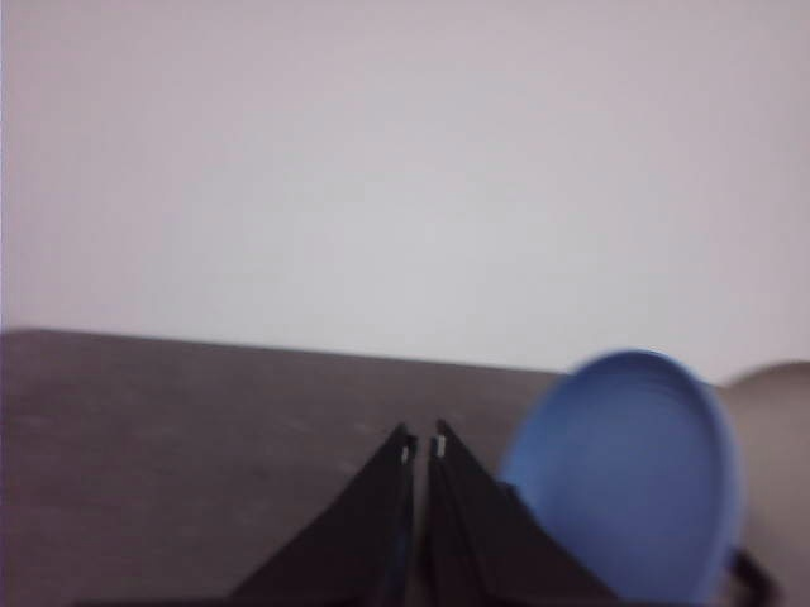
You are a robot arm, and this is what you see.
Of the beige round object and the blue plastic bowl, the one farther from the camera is the beige round object.
